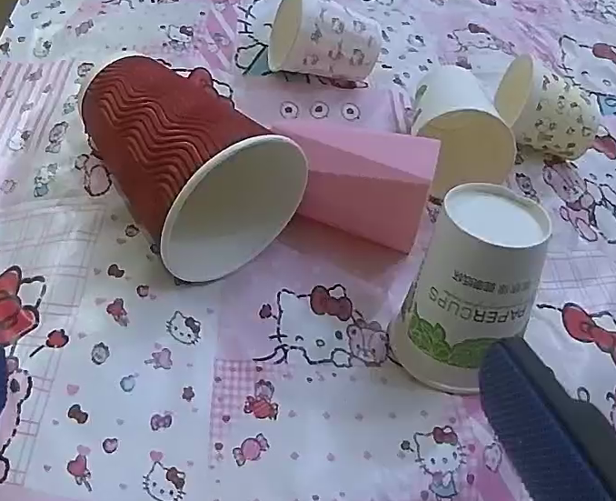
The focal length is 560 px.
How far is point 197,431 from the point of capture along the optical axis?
233mm

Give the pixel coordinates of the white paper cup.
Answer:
[475,287]

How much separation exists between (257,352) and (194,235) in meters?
0.066

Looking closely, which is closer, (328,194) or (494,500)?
(494,500)

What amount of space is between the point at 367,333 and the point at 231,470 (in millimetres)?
109

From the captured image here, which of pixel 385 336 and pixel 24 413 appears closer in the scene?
pixel 24 413

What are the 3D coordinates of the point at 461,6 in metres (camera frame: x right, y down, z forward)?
(0.176, -0.263, 0.563)

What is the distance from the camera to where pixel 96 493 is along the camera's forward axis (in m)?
0.195

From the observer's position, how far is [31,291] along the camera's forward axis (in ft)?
0.865

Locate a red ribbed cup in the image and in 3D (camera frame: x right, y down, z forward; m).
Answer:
(189, 165), at (-0.052, -0.037, 0.240)

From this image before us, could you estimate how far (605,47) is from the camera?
0.543 m

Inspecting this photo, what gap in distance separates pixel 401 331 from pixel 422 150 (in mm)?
100

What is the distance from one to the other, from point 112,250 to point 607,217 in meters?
0.347

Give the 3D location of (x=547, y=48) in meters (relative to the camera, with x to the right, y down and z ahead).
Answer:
(0.262, -0.205, 0.533)

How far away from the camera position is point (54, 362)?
0.231 meters

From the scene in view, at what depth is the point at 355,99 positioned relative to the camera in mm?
423

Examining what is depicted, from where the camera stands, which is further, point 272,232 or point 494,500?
point 272,232

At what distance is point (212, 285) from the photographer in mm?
297

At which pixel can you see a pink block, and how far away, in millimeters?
(371,178), 294 millimeters

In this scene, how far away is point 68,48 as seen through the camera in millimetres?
400
